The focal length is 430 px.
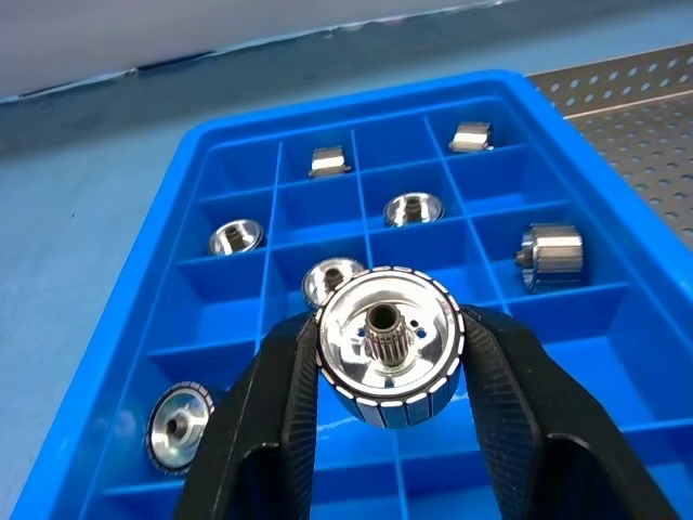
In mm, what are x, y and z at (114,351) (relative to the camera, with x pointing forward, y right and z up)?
(155, -85, -32)

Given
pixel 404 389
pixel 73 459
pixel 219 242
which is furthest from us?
pixel 219 242

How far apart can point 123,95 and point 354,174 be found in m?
0.370

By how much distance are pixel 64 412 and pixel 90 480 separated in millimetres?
25

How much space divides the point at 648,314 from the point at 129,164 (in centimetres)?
38.9

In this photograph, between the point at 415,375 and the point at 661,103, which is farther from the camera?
the point at 661,103

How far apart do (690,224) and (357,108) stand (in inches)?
7.90

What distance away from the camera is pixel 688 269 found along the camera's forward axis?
0.141m

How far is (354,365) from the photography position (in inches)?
3.87

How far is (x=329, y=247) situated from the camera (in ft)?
0.696

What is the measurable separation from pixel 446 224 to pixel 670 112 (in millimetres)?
249

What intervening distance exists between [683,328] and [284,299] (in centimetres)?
16.1

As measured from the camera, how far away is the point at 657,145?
296 millimetres

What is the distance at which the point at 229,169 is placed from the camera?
274mm

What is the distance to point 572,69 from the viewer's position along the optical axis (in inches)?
12.27

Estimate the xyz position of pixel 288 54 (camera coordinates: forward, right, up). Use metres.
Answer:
(0.487, -0.066, 0.240)

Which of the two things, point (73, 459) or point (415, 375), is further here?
point (73, 459)

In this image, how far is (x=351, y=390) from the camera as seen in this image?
3.70 inches

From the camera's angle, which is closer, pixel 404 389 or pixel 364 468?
pixel 404 389

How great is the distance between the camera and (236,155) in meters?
0.268

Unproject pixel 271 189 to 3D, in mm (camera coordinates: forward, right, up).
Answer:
(239, -42, 42)

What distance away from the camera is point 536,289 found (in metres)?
0.196

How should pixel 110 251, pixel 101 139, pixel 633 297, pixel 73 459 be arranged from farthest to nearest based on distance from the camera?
pixel 101 139 → pixel 110 251 → pixel 633 297 → pixel 73 459
